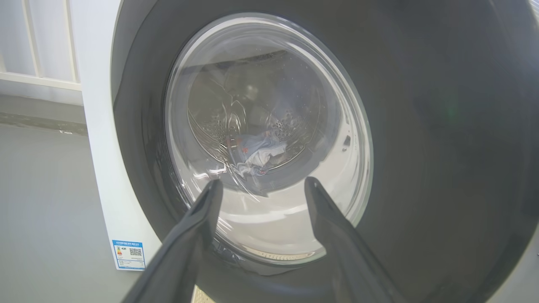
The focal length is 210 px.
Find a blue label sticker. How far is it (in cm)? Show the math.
Pixel: (128, 249)
Edge pixels: (115, 255), (143, 255)
Size in the image = 143 − 115 = 28 px
True size ≈ 6.8 cm
Distance from the camera = focal length × true size ÷ size in the image = 210 × 6.8 ÷ 28 = 51.0 cm
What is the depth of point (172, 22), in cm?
26.4
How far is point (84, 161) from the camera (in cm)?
84.9
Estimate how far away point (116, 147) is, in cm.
35.8
